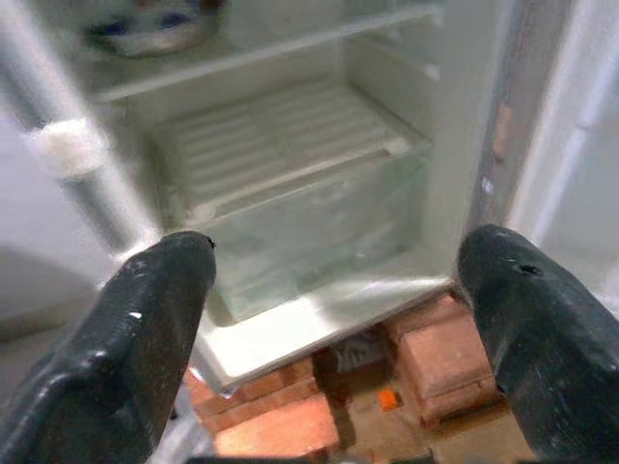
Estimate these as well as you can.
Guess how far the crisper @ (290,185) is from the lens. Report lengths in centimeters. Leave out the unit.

50.7

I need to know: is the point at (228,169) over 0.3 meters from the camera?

yep

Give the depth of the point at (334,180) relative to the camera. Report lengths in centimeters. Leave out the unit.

53.0

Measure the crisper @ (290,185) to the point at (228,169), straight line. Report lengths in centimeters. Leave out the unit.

9.6

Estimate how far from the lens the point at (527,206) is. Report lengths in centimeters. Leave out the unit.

44.0

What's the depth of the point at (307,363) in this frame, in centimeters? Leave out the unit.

70.6

